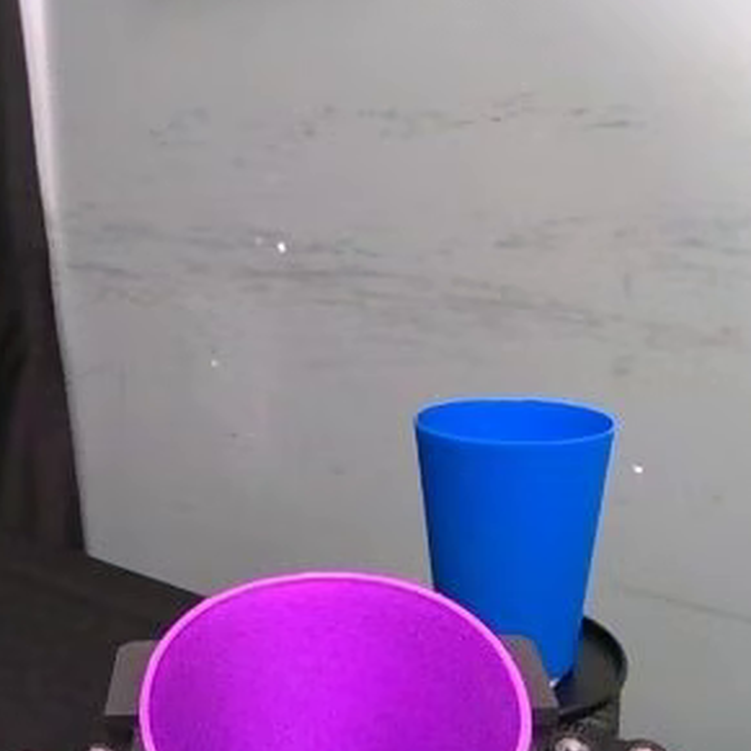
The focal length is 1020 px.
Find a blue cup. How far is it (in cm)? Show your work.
Location: (514, 468)
Opposite edges: (426, 517), (591, 545)
Apparent span = sqrt((591 - 426)**2 + (545 - 517)**2) = 167 px
Actual span ~ 5.1 cm
Distance = focal length * actual span / apparent span = 1020 * 5.1 / 167 = 31.1 cm
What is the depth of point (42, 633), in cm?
57.7
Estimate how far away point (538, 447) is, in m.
0.30
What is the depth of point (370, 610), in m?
0.16
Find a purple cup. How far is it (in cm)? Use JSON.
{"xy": [336, 723], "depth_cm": 16.7}
